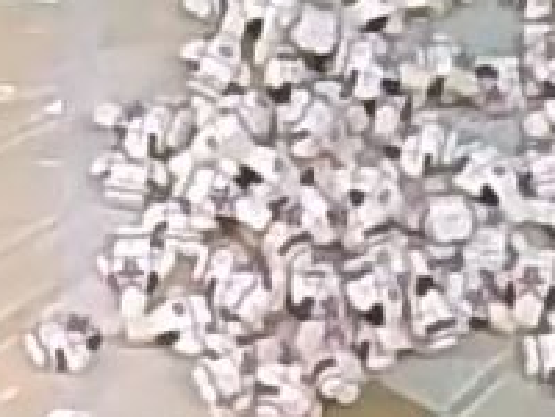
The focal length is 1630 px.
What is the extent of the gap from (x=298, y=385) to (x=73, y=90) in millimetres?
67

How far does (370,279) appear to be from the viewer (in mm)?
275

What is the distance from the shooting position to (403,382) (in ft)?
0.93

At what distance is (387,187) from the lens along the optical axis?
29.0 centimetres

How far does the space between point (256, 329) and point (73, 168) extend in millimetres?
44

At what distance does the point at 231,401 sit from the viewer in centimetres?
27.2

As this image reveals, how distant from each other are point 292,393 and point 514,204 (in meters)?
0.05

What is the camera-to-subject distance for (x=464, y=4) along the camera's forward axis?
309 mm

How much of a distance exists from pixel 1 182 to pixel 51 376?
1.45 inches

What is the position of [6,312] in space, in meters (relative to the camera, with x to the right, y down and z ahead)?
(-0.046, 0.018, 0.275)

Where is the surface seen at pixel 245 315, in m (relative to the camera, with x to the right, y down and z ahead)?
(-0.005, 0.018, 0.273)

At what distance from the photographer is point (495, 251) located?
288mm

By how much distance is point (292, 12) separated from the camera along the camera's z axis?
294 millimetres

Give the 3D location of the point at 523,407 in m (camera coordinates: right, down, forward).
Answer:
(0.041, 0.033, 0.284)

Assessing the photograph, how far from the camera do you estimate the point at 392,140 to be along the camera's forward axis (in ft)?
0.97

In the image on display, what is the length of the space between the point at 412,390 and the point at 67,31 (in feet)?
0.29

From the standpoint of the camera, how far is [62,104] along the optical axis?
292 mm

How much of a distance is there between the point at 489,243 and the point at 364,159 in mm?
26
